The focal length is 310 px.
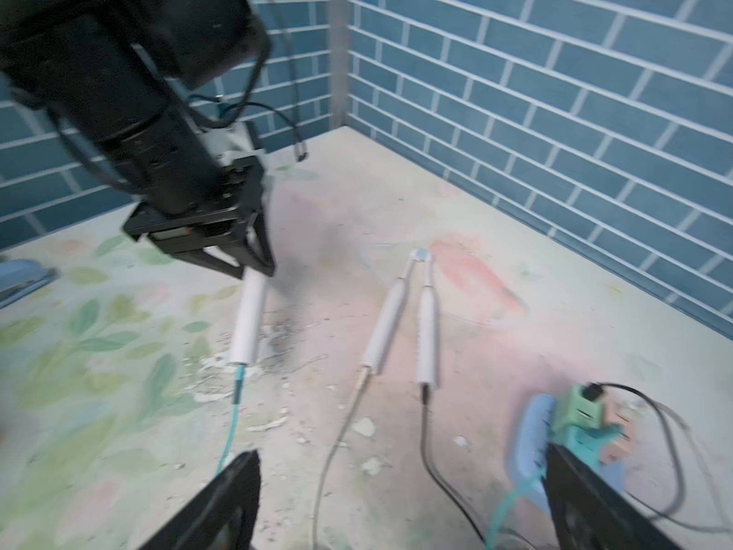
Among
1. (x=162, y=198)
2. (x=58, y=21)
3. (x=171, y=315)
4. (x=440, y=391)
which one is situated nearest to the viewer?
(x=58, y=21)

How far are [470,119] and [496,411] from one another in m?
0.490

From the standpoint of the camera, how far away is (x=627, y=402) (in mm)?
348

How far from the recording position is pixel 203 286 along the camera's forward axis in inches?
16.86

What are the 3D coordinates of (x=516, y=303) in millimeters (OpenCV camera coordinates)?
(226, 41, 442)

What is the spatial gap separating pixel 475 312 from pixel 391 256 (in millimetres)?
151

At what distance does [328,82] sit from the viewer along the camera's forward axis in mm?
710

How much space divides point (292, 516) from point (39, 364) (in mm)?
303

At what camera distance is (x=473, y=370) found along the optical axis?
1.202 feet

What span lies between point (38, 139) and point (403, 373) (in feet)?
1.801

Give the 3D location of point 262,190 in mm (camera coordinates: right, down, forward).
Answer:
(-82, -62, 258)

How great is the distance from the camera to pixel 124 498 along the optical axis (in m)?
0.274

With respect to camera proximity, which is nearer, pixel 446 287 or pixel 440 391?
pixel 440 391

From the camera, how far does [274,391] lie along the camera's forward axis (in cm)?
33.9

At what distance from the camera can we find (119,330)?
0.378 meters

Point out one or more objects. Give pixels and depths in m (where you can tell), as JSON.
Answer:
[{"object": "teal cable", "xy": [236, 395]}, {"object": "electric toothbrush", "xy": [248, 323], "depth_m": 0.302}]

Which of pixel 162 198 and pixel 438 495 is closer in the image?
pixel 162 198

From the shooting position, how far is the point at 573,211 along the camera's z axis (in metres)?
0.527
